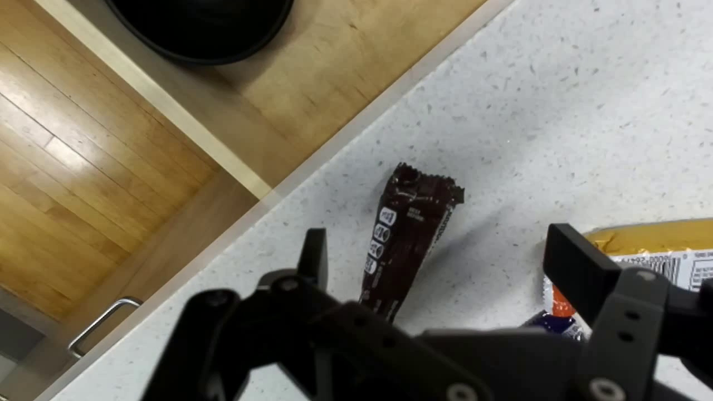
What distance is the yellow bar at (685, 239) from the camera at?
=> 19.6 centimetres
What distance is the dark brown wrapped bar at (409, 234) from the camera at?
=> 18.5 centimetres
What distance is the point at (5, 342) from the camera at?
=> 126.5 centimetres
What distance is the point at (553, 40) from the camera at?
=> 17.1 centimetres
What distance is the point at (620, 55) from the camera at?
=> 17.4 centimetres
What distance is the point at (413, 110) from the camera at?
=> 18.4 centimetres
